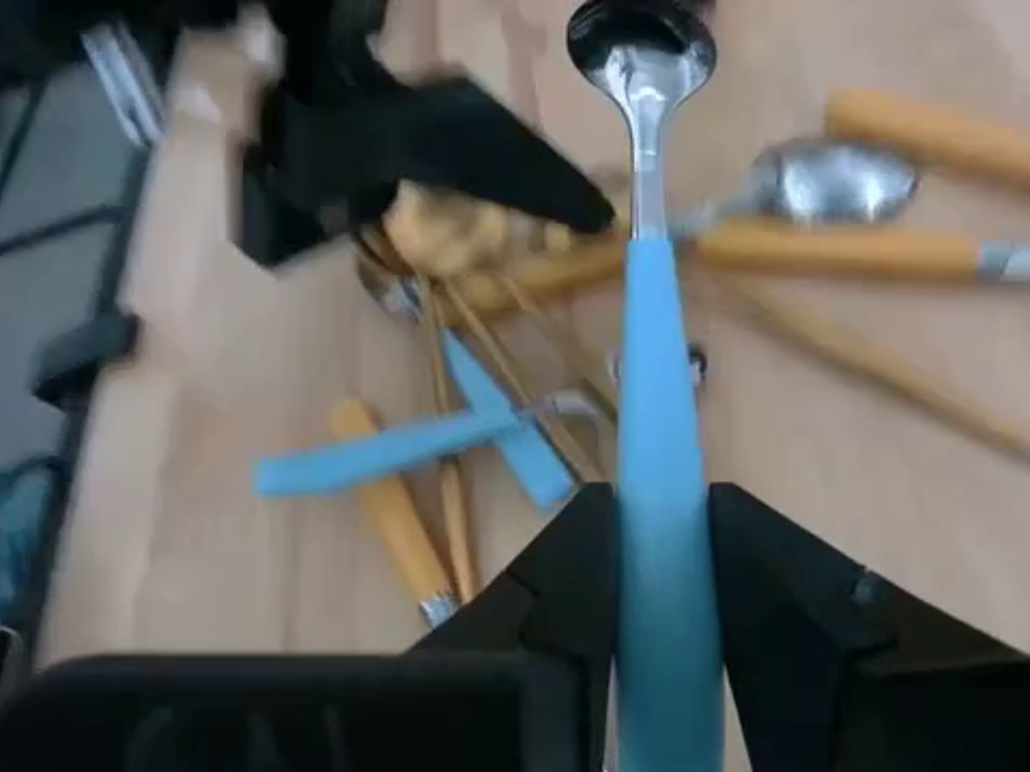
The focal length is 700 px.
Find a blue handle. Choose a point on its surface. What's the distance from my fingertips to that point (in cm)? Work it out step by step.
Where the fingertips would meet: pixel (660, 507), depth ~ 10.9 cm
Blue handle: pixel (669, 631), depth ~ 9.0 cm
Ahead = object depth - fingertip depth = 9.0 - 10.9 = -1.9 cm
Right of the fingertips ~ -0.1 cm
Down from the fingertips ~ 1.3 cm
Total distance = sqrt(ahead**2 + right**2 + down**2) = sqrt((-1.9)**2 + (-0.1)**2 + 1.3**2) = 2.3 cm
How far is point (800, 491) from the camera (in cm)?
21.2
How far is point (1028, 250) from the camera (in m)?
0.22
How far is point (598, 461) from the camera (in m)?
0.23
